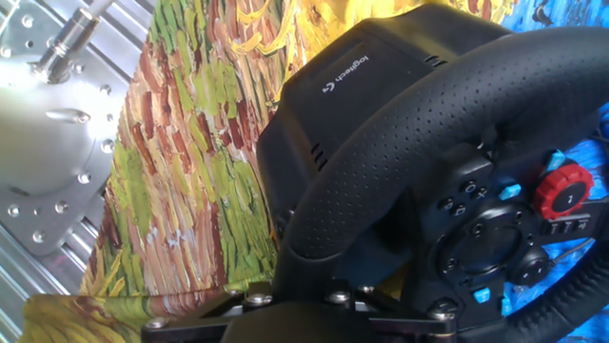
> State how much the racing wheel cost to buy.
Can't tell from the photo
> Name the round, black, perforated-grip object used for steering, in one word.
Wheel
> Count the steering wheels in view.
Just one
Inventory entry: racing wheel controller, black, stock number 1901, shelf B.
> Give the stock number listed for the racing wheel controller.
The stock number listed is 1901.
> Is the red button located at x=563, y=189 nearer to the camera than pixel x=499, y=308, or the other way round?
The red button located at x=563, y=189
